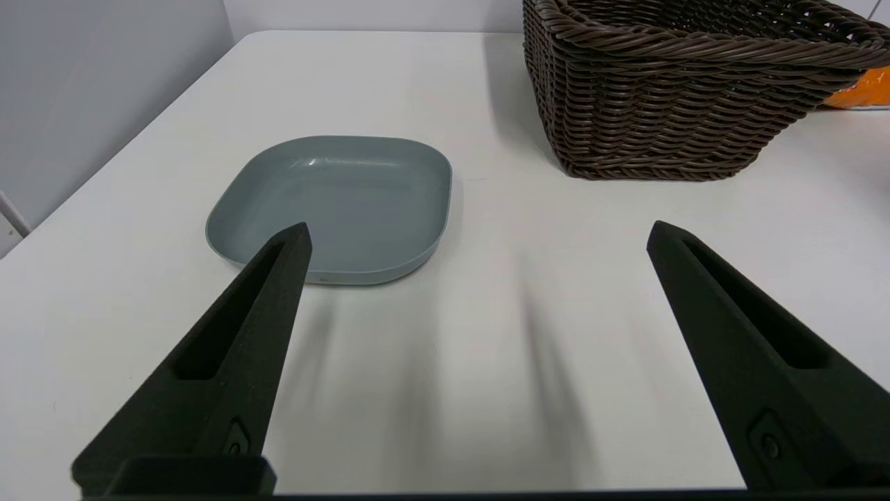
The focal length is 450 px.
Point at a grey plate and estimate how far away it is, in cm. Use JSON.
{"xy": [359, 185], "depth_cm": 31.6}
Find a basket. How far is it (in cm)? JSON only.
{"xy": [675, 78], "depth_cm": 26.1}
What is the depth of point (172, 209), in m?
0.296
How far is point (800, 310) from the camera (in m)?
0.240
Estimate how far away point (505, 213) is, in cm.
29.9
